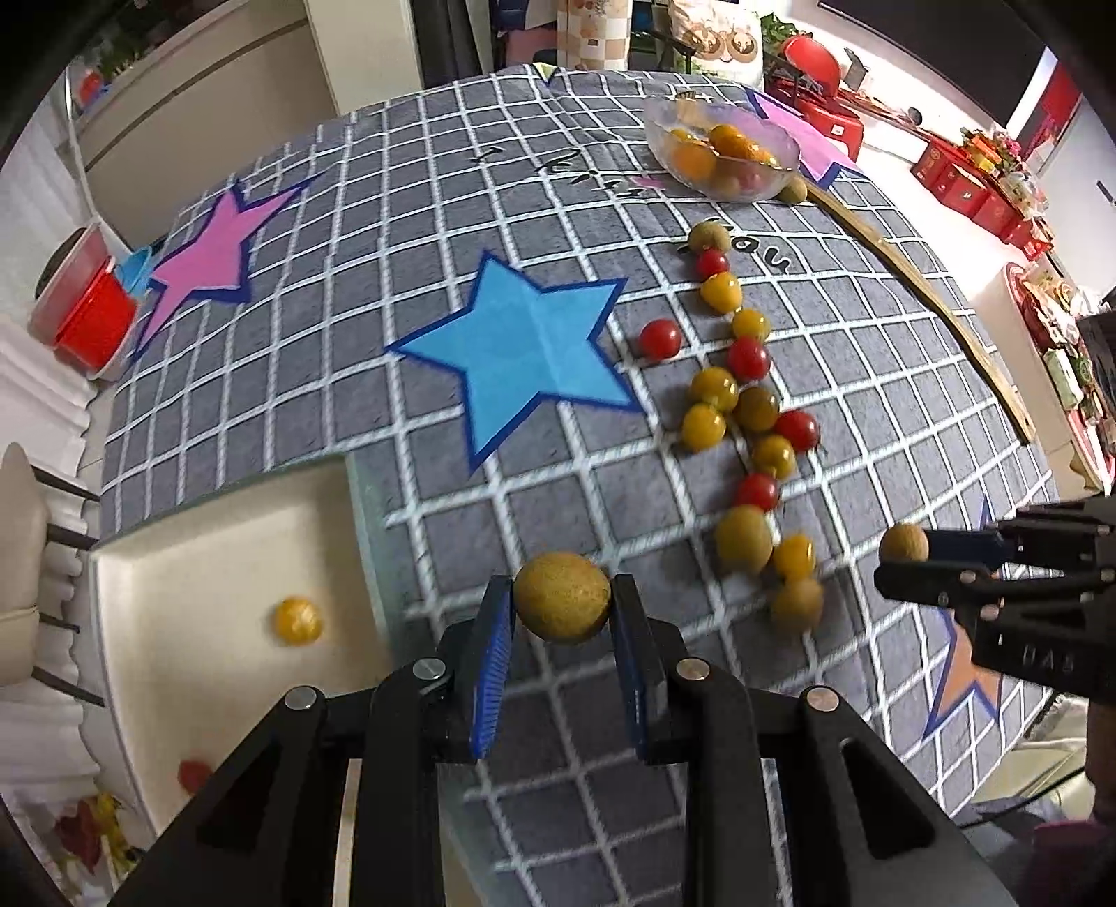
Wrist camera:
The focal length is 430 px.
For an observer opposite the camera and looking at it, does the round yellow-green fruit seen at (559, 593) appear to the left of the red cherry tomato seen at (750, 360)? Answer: no
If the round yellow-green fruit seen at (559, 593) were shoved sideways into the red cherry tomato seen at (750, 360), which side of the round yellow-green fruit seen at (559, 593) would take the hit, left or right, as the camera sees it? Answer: right
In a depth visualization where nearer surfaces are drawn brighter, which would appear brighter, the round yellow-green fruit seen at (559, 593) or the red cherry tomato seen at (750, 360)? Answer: the round yellow-green fruit
